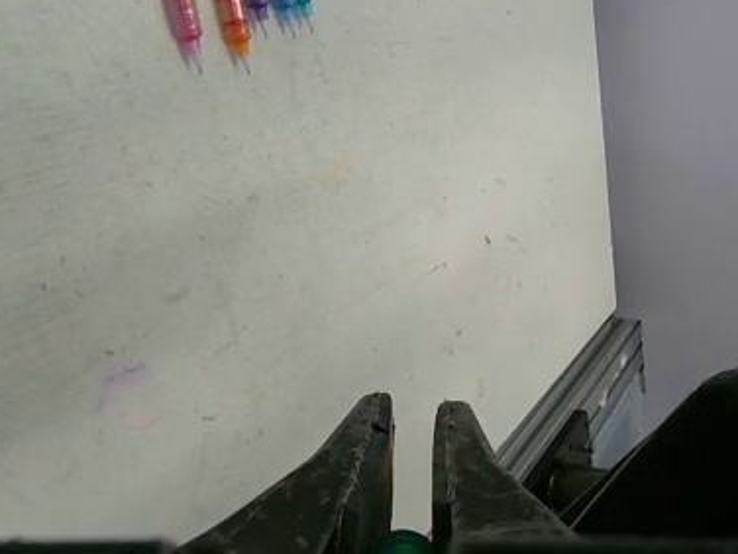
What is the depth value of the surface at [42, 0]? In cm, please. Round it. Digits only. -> 27
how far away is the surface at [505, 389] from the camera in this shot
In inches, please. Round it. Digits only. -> 22
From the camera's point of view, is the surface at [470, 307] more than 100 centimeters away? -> Nope.
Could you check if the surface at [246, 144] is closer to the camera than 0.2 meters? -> Nope.
